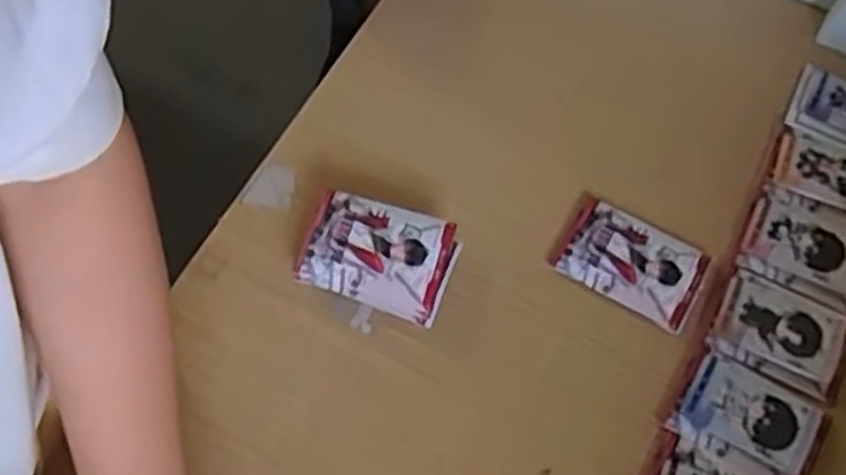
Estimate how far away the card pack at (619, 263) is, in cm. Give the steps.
Edges: (564, 227), (696, 297)
True size ≈ 11.3 cm
Size in the image = √((696 − 564)² + (297 − 227)²) = 149 px
Focal length ≈ 870 px
Depth = focal length × true size / size in the image = 870 × 11.3 / 149 = 66.0 cm
